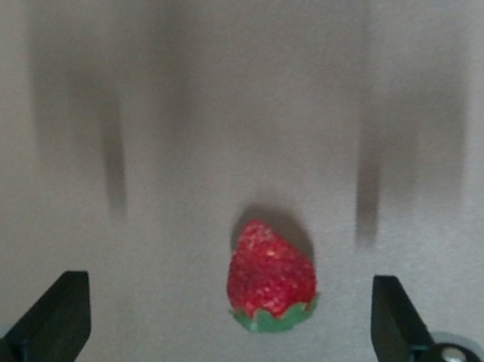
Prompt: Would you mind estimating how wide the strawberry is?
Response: Around 30 millimetres across.

